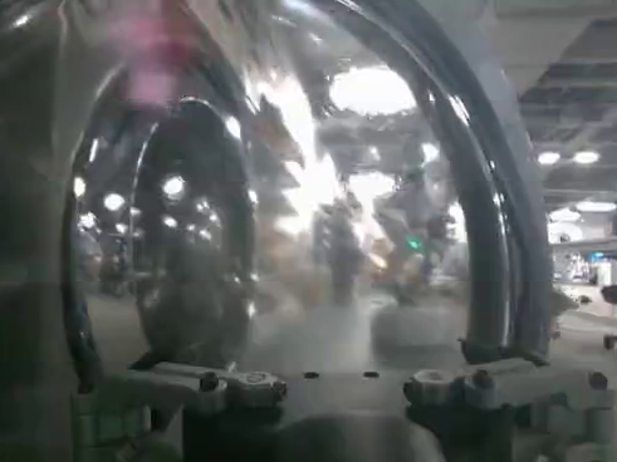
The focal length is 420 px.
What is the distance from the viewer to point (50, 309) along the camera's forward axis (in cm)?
33.9

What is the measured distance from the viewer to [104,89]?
1.291ft

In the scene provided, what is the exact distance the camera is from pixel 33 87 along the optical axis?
1.087ft

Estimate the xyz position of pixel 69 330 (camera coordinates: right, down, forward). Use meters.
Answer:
(-0.205, 0.086, 0.353)

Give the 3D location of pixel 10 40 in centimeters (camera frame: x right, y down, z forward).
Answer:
(-23.3, -14.9, 32.1)

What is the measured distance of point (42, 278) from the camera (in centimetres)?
33.5

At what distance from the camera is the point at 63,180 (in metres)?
0.351

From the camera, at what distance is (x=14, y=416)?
316 mm

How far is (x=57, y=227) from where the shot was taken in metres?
0.343

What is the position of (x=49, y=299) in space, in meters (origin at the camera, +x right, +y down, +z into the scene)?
(-0.213, 0.056, 0.338)

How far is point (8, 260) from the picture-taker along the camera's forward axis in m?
0.319

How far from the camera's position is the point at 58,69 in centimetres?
34.5
